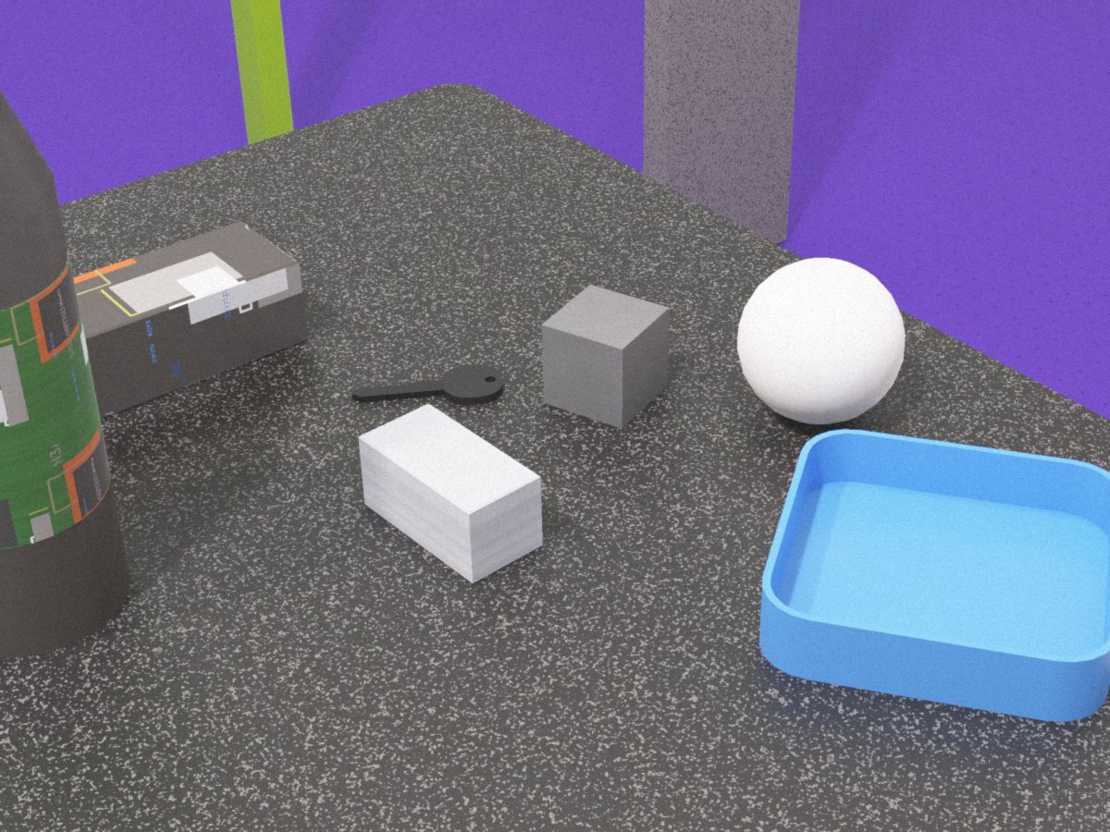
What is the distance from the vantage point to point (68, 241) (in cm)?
76.0

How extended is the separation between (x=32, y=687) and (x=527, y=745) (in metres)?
0.146

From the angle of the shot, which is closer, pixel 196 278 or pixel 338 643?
pixel 338 643

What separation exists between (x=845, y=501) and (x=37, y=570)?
9.95 inches

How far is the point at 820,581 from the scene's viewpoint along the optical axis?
56.0 centimetres

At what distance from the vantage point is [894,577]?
22.06 inches

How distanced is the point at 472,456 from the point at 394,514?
0.034 m

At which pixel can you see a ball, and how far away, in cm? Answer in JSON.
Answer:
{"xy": [820, 341], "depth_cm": 59.9}

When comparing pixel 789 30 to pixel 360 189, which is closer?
pixel 360 189

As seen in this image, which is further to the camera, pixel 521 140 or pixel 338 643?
pixel 521 140

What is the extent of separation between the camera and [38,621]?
1.762 ft

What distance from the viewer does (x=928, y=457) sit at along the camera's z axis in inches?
23.19

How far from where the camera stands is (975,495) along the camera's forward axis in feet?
1.942

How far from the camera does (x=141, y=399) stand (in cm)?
65.4

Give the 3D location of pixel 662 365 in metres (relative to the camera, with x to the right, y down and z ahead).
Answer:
(0.038, -0.018, 0.650)

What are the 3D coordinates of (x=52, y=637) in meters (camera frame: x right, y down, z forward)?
(-0.149, 0.066, 0.542)

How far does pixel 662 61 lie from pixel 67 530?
1.346 meters

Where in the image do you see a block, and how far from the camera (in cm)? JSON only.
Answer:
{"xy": [451, 492], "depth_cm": 56.0}

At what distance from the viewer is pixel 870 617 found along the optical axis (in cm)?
54.5
